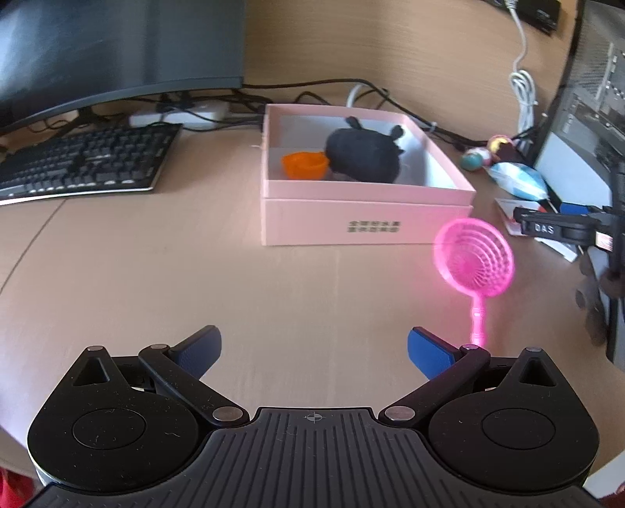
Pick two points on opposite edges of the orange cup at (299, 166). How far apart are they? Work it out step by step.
True size ≈ 5.3 cm
Endpoints: (281, 166), (328, 166)
Size in the image = 328 - 281 = 47 px
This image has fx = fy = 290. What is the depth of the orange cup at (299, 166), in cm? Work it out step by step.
Depth = focal length · true size / size in the image = 290 · 5.3 / 47 = 32.7 cm
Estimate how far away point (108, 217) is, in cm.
27.3
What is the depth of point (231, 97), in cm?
44.5
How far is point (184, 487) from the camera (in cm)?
3.7
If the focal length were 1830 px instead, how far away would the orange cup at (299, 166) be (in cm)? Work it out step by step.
Depth = focal length · true size / size in the image = 1830 · 5.3 / 47 = 206.4 cm
